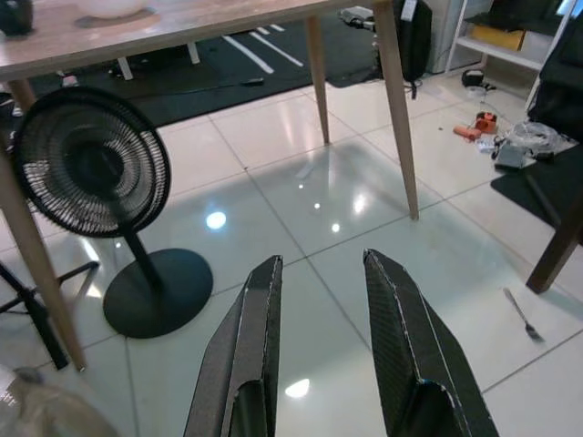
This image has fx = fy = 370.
[request] Give me the direct distance from the spot at pixel [75, 405] to the spot at pixel [496, 193].
[A] 131.6 cm [B] 65.1 cm [C] 538.9 cm [D] 266.3 cm
[reply] [A] 131.6 cm
[request] How far into the scene is the spot at pixel [75, 405], counting from the camera?
[A] 103.5 cm [B] 57.7 cm
[reply] [B] 57.7 cm
[request] the depth at the spot at pixel [353, 230]?
[A] 353.0 cm [B] 245.7 cm [C] 119.0 cm [D] 171.0 cm
[reply] [C] 119.0 cm
[request] Depth to the spot at pixel [167, 173], please.
[A] 60.3 cm [B] 176.0 cm [C] 123.2 cm [D] 86.2 cm
[reply] [D] 86.2 cm
[request] Tell me how far into the scene the spot at pixel [124, 272] sits, measured from the camera.
[A] 262.4 cm [B] 70.8 cm [C] 109.6 cm [D] 169.6 cm
[reply] [C] 109.6 cm
